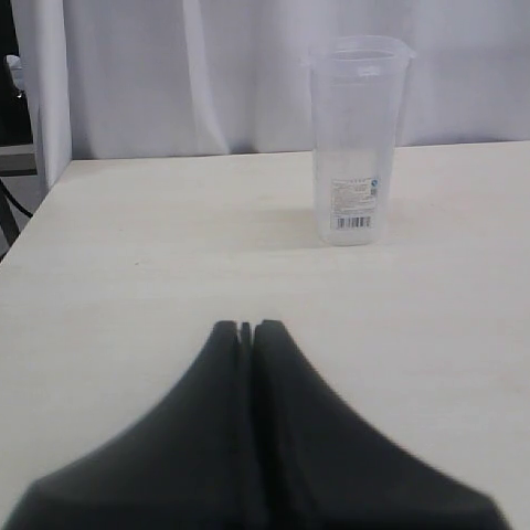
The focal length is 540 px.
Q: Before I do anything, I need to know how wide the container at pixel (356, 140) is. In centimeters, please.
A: 6.8 centimeters.
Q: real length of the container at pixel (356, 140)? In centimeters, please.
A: 18.3 centimeters.
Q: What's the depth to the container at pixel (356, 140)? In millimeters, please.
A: 442 millimeters.
